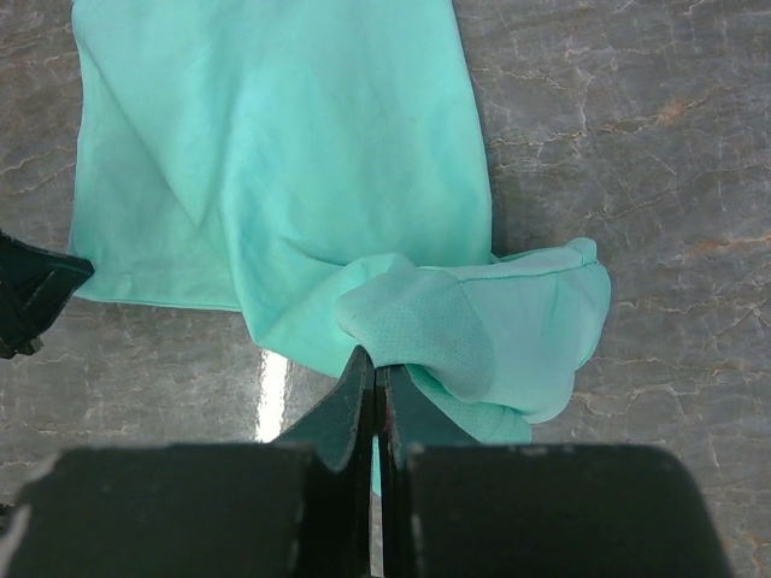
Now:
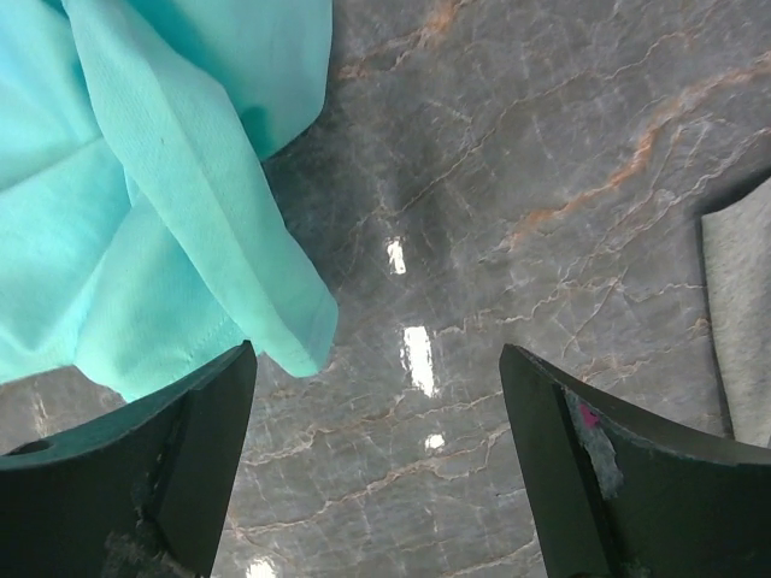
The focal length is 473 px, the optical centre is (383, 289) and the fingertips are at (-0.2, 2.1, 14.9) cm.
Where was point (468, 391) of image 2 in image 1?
[627, 352]
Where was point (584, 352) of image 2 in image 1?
[720, 351]
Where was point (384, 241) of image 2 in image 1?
[599, 232]
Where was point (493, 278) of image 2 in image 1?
[665, 278]
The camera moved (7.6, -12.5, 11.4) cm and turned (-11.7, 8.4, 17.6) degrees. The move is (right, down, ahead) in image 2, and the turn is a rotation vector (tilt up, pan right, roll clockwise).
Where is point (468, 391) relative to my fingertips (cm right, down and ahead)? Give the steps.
Match in image 1: (627, 352)
Lens distortion: small
Corrected for the turn = (627, 352) rotated by (11.7, -8.4, -17.6) degrees = (540, 193)
Shift in y = 193 - 391 = -198 px
Pixels from centre = 193 - 289 = -96 px
Depth = (focal length * move down - pixels from centre * move ahead) / shift = (473 * (-12.5) - (-96) * 11.4) / (-198) = (-5912.5 - (-1094.4)) / (-198) = -4818.1 / (-198) = 24.3 cm
Right of the camera = (x - centre x) * depth / focal length = (468 - 383) * 24.3 / 473 = 4.4 cm
Down from the camera = (y - centre y) * depth / focal length = (391 - 289) * 24.3 / 473 = 5.2 cm
From the fingertips = (right, down, depth) - fingertips = (4.4, 5.2, 24.3) - (-0.2, 2.1, 14.9) = (4.6, 3.1, 9.4) cm
Would closing now pinch that exact spot? no
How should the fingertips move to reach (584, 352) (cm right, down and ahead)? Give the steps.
Match in image 1: (720, 351)
Lens distortion: small
Corrected for the turn = (720, 351) rotated by (11.7, -8.4, -17.6) degrees = (618, 167)
Shift in y = 167 - 352 = -185 px
Pixels from centre = 167 - 289 = -122 px
Depth = (focal length * move down - pixels from centre * move ahead) / shift = (473 * (-12.5) - (-122) * 11.4) / (-185) = (-5912.5 - (-1390.8)) / (-185) = -4521.7 / (-185) = 24.4 cm
Right of the camera = (x - centre x) * depth / focal length = (584 - 383) * 24.4 / 473 = 10.4 cm
Down from the camera = (y - centre y) * depth / focal length = (352 - 289) * 24.4 / 473 = 3.2 cm
From the fingertips = (right, down, depth) - fingertips = (10.4, 3.2, 24.4) - (-0.2, 2.1, 14.9) = (10.6, 1.1, 9.5) cm
Would closing now pinch that exact spot? no
